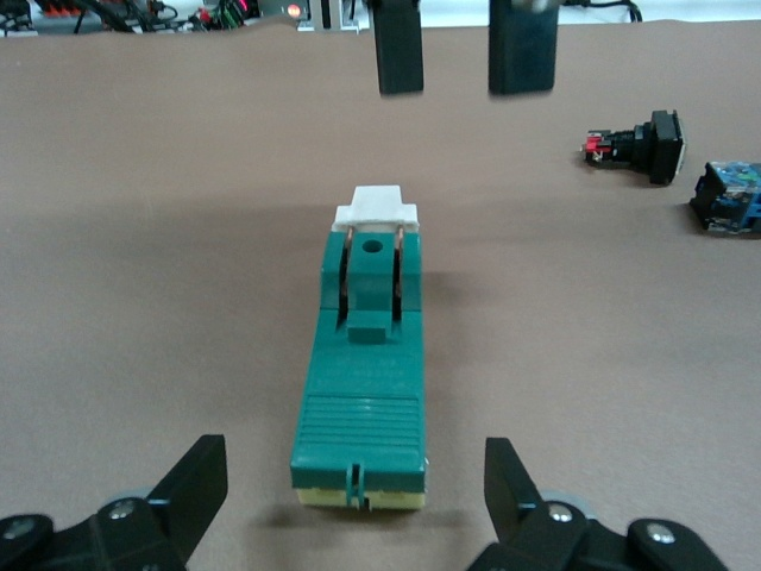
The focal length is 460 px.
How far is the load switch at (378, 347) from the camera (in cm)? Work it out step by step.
Physical size: about 4.2 cm
Endpoints: (312, 347), (423, 347)
Size in the image = 423 - 312 = 111 px
Distance = focal length * physical size / size in the image = 460 * 4.2 / 111 = 17.4 cm
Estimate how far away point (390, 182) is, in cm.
32.7
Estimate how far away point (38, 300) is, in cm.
24.2
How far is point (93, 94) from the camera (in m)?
0.461
